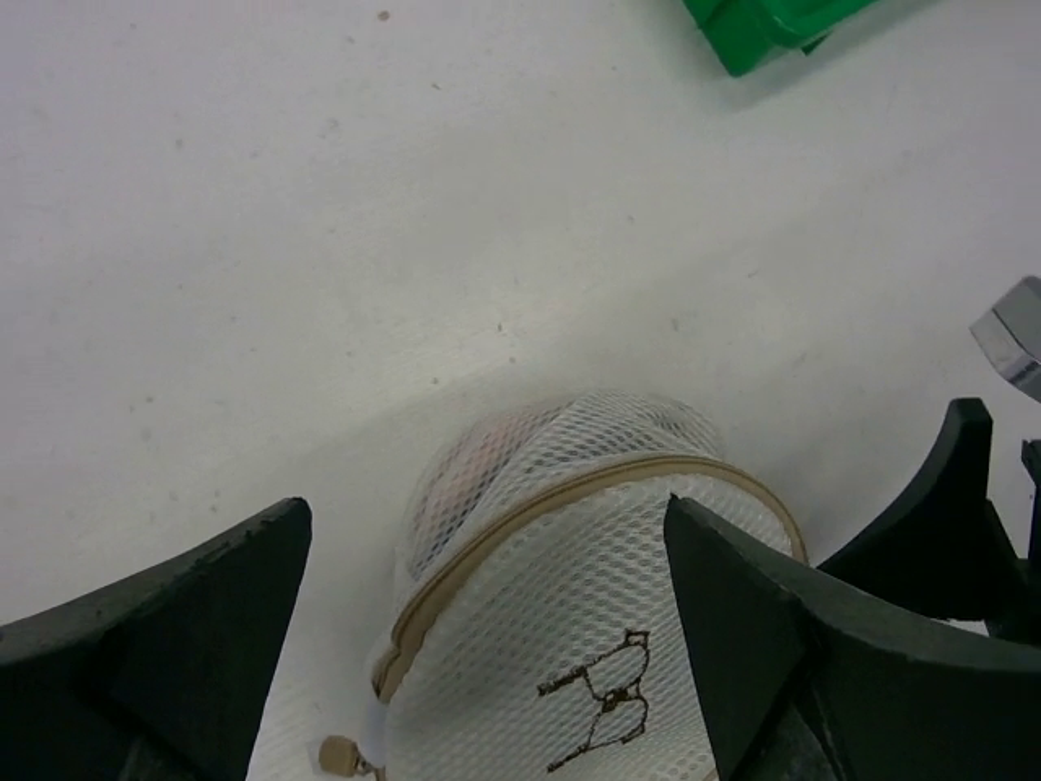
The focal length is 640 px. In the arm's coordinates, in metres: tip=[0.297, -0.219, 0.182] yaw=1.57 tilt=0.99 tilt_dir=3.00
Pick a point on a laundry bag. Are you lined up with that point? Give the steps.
Laundry bag: at (529, 659)
Where the gripper would land if it went straight down: (438, 489)
Error right in the picture ≈ 0.016 m
Error up in the picture ≈ -0.047 m
Picture right, in the arm's axes = (cos(yaw), sin(yaw)) = (cos(1.57), sin(1.57)) = (0.001, 1.000)
Picture up, in the arm's axes = (-sin(yaw), cos(yaw)) = (-1.000, 0.001)
Move = error right * picture right + error up * picture up = 0.016 * (0.001, 1.000) + (-0.047) * (-1.000, 0.001) = (0.047, 0.016) m
New position = tip + move = (0.297, -0.219) + (0.047, 0.016) = (0.344, -0.203) m
Length of the move = sqrt(0.047^2 + 0.016^2) = 0.050 m
Lined up (within 0.02 m)? 0.050 >= 0.02, so no
